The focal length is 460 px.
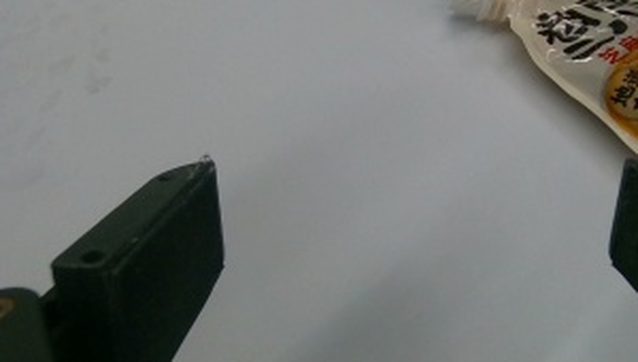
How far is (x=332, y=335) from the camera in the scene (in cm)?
14.6

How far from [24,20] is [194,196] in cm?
26.1

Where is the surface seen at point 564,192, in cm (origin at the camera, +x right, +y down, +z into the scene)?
(8.8, 0.4, 15.8)

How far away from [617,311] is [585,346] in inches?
0.60

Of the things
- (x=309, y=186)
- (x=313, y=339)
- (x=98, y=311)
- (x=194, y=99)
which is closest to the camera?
(x=98, y=311)

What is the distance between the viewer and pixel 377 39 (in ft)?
0.721

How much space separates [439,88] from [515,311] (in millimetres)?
99

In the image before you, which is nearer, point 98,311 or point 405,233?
point 98,311

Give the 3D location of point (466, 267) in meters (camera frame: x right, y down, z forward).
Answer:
(0.049, 0.028, 0.150)

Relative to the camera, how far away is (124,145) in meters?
0.209

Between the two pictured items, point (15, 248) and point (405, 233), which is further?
point (15, 248)

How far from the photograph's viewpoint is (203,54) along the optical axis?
23.5cm

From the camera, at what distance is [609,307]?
134mm

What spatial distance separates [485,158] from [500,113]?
0.078ft

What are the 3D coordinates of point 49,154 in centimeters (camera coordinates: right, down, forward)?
(-11.7, -1.2, 21.3)

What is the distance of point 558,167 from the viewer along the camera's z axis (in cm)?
16.3

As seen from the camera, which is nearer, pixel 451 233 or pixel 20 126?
pixel 451 233

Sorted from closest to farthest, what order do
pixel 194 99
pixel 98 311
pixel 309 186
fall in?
pixel 98 311 → pixel 309 186 → pixel 194 99

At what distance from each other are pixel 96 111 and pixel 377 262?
15.2 cm

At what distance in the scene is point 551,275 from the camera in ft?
0.468

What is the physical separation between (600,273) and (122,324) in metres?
0.137

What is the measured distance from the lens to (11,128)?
22.7 cm

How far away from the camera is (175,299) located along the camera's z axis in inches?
3.23
